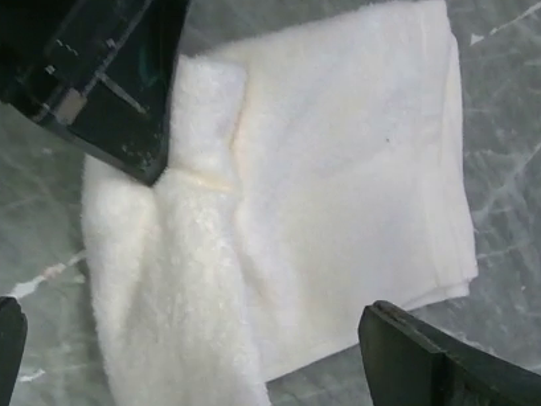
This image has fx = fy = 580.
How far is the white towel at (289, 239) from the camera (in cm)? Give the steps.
Actual span ≈ 15.3 cm
Edges: (237, 43), (321, 357)
Span in pixels = √((321 − 237)² + (357 − 43)²) = 325 px
Distance from the camera = focal length × actual span / span in pixels = 580 × 15.3 / 325 = 27.3 cm
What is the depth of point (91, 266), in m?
0.24
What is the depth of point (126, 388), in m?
0.24
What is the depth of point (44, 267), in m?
0.26
